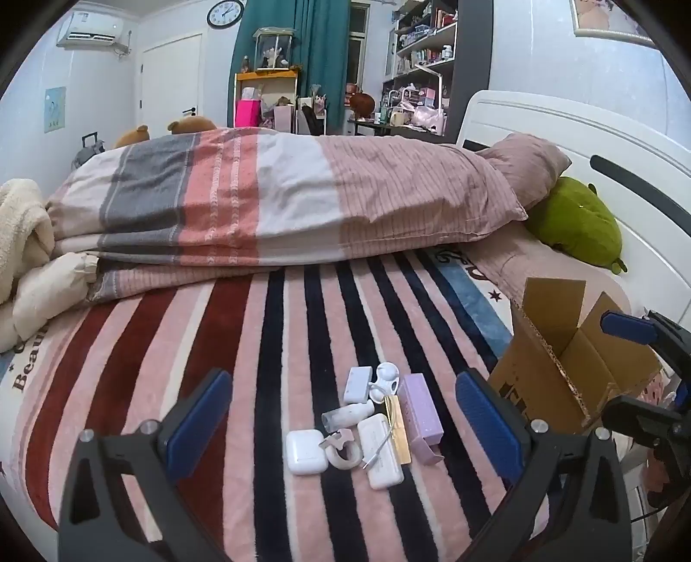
Of point (x=274, y=198) and point (x=504, y=362), the one with the larger depth is point (x=274, y=198).
When point (x=289, y=109) and point (x=529, y=111) are compared by camera distance, the farther is point (x=289, y=109).
Checking point (x=238, y=85) against point (x=517, y=128), the one with less depth is point (x=517, y=128).
Along the camera's viewing axis, point (x=355, y=292) is 48.9 centimetres out.
distance from point (x=517, y=128) to point (x=355, y=292) is roughly 106.9 centimetres
